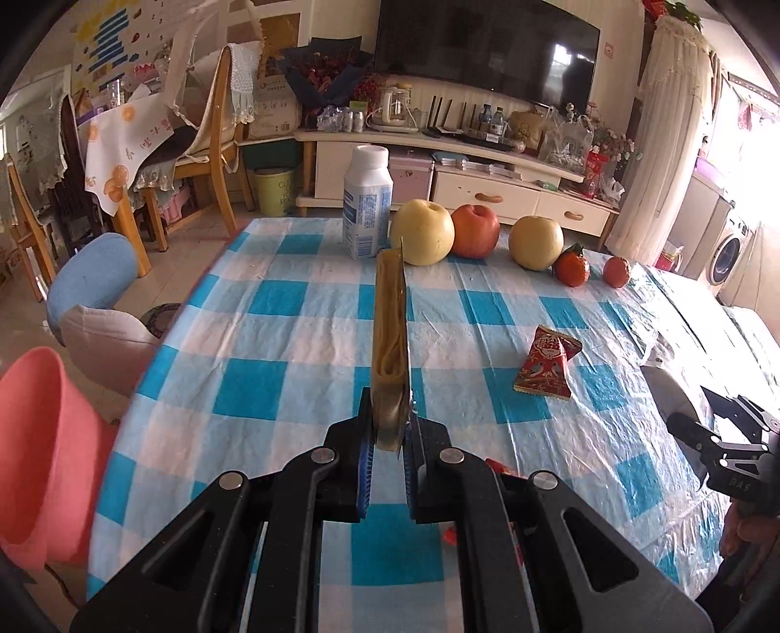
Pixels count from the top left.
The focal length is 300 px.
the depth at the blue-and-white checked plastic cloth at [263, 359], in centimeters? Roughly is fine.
Depth: 24 centimeters.

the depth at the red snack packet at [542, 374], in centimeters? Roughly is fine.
Depth: 24 centimeters.

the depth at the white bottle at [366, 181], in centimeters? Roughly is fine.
Depth: 30 centimeters.

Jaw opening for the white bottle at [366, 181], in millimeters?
I'd estimate 53 millimeters.

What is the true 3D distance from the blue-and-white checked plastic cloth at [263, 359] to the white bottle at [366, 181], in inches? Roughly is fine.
Close to 8 inches.

